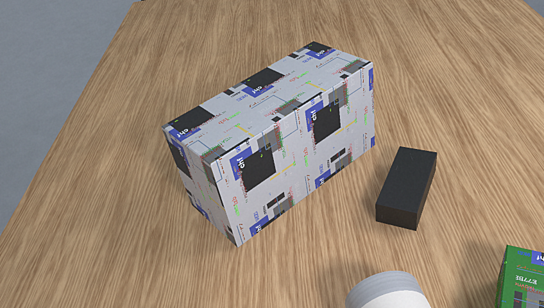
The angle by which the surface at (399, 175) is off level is 0 deg.
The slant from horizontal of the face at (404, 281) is 30 deg.
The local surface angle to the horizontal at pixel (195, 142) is 0 deg.
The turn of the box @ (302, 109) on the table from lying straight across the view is 40 deg.
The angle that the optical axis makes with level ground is 39 deg.
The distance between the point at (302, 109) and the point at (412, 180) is 11.0 centimetres.
